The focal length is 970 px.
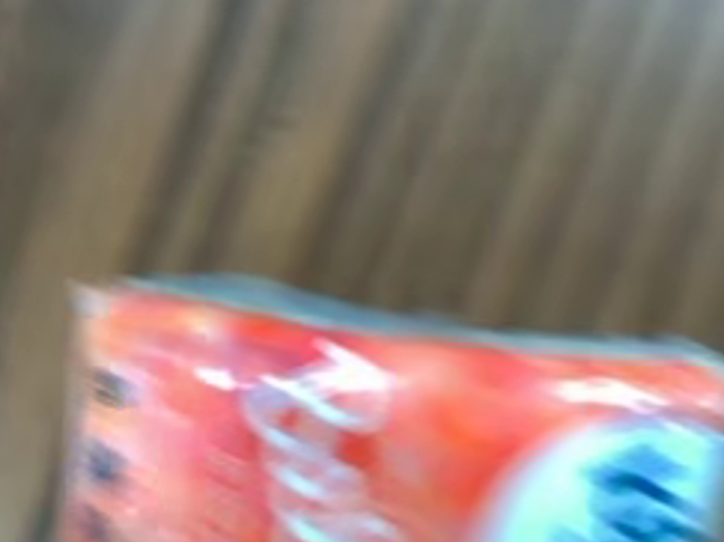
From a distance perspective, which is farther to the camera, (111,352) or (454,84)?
(454,84)

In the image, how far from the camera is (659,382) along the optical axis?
0.10 metres

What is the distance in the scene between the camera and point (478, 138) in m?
0.13

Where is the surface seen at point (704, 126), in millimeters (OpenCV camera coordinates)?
(45, -19, 127)

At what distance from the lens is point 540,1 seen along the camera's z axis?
0.426ft

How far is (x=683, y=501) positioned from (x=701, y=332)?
0.04 meters

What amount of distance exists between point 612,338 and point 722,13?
4.5 cm

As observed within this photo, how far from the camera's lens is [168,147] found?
13.5 centimetres

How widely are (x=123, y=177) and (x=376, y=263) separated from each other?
0.04 m

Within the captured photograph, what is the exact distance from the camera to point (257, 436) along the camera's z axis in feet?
0.34

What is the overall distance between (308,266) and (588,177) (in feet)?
0.13

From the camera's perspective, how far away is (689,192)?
0.416 ft

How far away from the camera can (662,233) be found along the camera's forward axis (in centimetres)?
12.7

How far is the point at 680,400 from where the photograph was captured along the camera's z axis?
0.10 m

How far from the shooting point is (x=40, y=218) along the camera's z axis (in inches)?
5.39

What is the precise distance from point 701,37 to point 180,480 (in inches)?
3.41

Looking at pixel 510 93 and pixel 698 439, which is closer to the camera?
pixel 698 439

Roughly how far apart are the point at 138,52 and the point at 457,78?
0.04 metres

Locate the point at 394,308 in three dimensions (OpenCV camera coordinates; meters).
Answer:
(0.005, 0.005, 0.131)

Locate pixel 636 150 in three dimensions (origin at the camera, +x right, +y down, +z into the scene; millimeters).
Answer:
(36, -16, 128)
